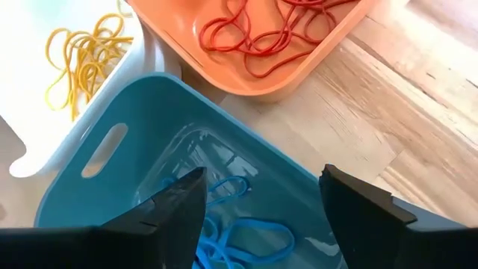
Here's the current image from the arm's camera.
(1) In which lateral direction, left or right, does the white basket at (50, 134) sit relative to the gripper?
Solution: Going by the photo, left.
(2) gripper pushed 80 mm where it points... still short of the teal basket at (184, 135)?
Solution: yes
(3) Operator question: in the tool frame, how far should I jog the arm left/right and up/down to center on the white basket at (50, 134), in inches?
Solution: In the gripper frame, pointing the fingers straight at the white basket at (50, 134) calls for a shift of 7.9 in to the left and 1.1 in down.
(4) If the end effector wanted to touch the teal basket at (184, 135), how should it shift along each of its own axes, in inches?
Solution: Measured from the fingertips in the gripper's own frame, the teal basket at (184, 135) lies 2.6 in to the left, 0.9 in down and 4.4 in forward.
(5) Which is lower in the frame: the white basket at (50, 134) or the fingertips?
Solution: In the frame, the fingertips appear lower than the white basket at (50, 134).
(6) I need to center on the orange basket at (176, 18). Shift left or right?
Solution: I'm going with left.
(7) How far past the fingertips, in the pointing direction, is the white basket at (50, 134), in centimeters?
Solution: Something like 12.4 cm.
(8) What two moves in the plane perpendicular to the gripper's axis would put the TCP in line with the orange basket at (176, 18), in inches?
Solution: Shift 2.8 in to the left and 3.0 in up.
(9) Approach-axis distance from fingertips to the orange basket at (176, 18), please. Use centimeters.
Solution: The orange basket at (176, 18) is 14.0 cm ahead.
